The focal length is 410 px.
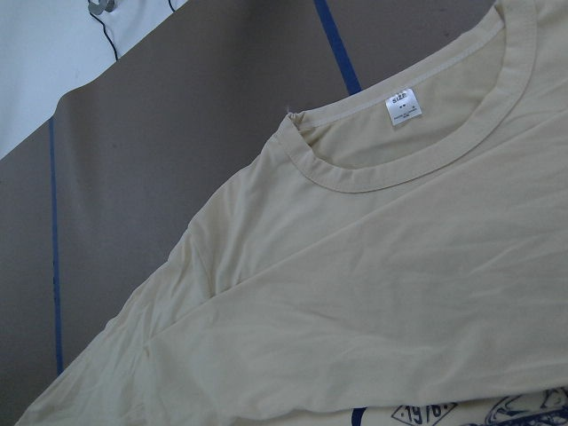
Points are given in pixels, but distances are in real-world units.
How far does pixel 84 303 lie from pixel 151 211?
12.9 centimetres

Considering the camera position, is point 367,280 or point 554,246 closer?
point 554,246

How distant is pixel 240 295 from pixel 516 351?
0.20 meters

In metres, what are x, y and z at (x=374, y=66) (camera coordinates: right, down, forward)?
(0.068, -0.112, 0.315)

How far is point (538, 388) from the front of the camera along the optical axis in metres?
0.21

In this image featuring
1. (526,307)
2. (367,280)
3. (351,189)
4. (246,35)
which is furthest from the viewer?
(246,35)

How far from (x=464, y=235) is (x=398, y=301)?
0.191 feet

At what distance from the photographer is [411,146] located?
28.5cm

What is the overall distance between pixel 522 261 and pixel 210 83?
31.4 cm

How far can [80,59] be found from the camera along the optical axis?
76.7 cm

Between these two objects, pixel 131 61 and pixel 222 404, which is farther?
pixel 131 61

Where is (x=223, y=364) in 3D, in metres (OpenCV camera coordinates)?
(-0.049, 0.121, 0.324)

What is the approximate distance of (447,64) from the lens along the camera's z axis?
28.4 cm

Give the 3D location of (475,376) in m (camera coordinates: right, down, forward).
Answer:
(0.107, 0.093, 0.231)

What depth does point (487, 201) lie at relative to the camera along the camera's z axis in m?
0.25

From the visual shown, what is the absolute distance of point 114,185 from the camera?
0.46 meters

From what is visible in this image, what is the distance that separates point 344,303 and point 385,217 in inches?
2.57

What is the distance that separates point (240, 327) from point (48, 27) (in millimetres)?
863

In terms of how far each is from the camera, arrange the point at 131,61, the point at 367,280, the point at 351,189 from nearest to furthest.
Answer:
the point at 367,280, the point at 351,189, the point at 131,61

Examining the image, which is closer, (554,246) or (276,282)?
(554,246)

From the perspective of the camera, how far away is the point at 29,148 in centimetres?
57.9

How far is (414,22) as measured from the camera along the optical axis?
1.000ft

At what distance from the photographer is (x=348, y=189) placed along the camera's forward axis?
0.995ft
